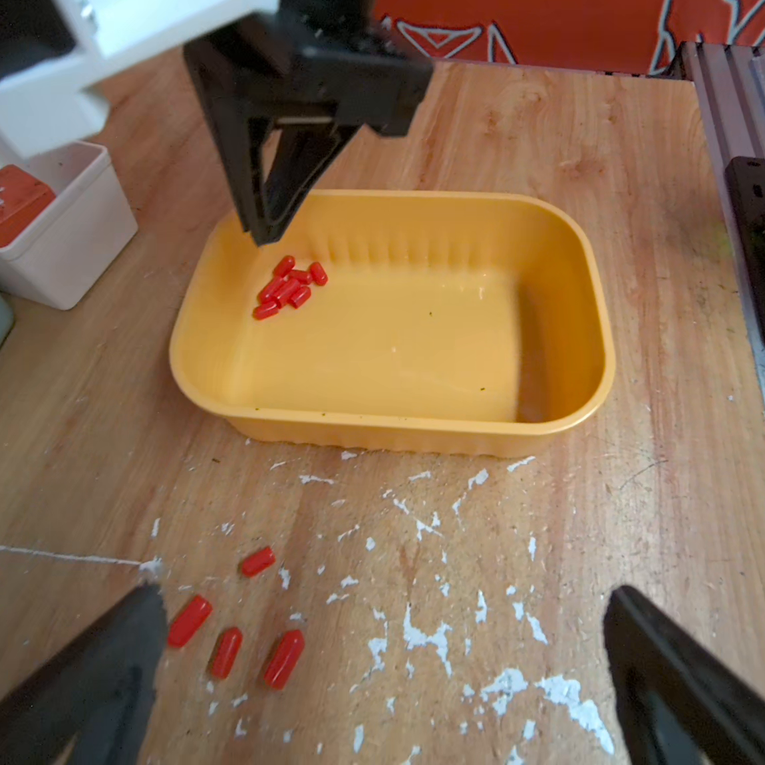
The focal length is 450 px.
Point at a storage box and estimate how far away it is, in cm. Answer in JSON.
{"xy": [452, 344], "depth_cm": 31.9}
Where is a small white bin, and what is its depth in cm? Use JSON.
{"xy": [48, 267], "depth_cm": 31.7}
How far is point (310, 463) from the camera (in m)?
0.28
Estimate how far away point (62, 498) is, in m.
0.28
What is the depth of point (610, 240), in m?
0.37
